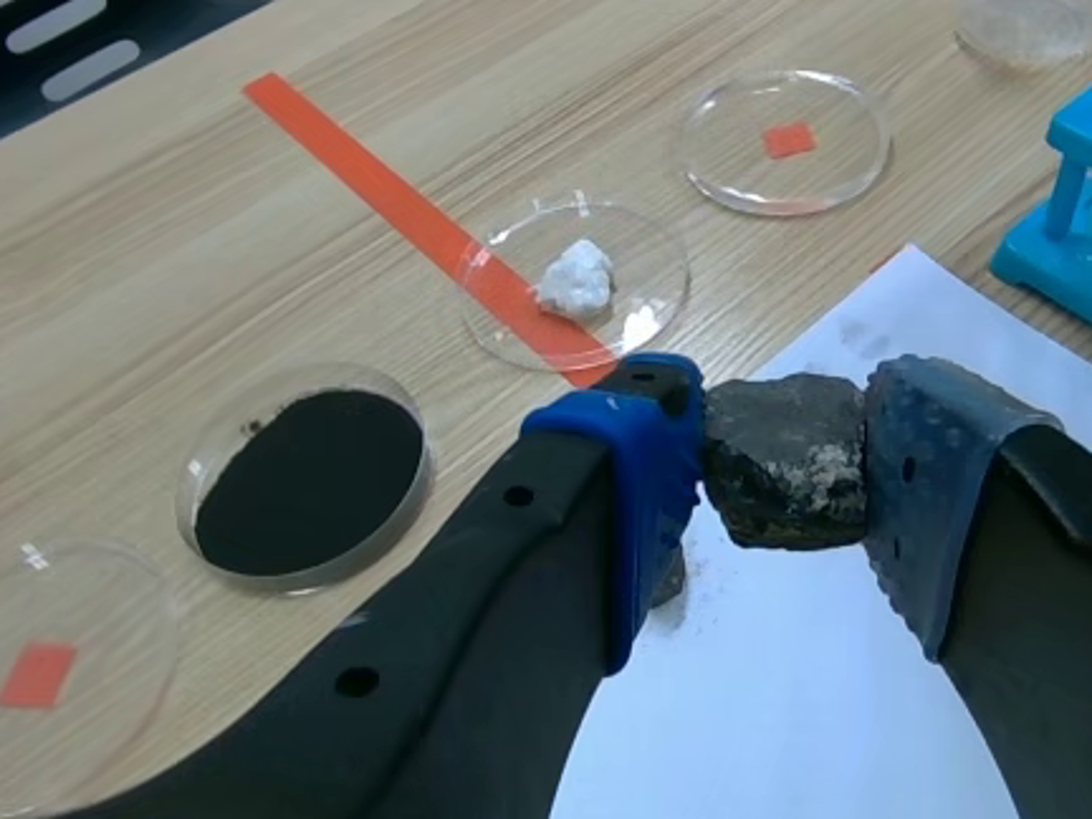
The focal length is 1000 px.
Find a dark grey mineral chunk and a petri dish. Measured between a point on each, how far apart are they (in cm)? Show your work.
Dark grey mineral chunk: pixel (782, 461), depth ≈ 14.3 cm
Petri dish: pixel (782, 145), depth ≈ 42.9 cm
Gap in the image plane ≈ 12.1 cm
Depth gap = 42.9 - 14.3 = 28.6 cm
Straight-line distance = √(gap in the image plane² + depth gap²) = √(12.1² + 28.6²) = 31.1 cm
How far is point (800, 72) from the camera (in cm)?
46.0
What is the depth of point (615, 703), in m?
0.29
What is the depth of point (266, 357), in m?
0.38
